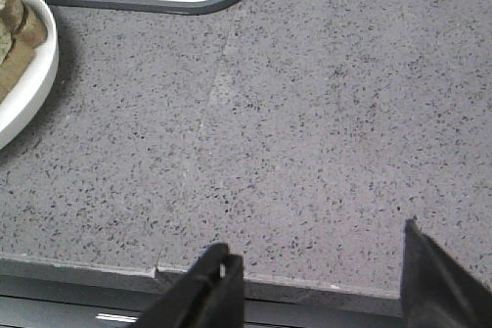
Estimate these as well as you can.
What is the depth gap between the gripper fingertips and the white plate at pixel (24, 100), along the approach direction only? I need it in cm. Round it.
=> 19 cm
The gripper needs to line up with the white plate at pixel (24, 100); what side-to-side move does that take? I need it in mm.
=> 182 mm to the left
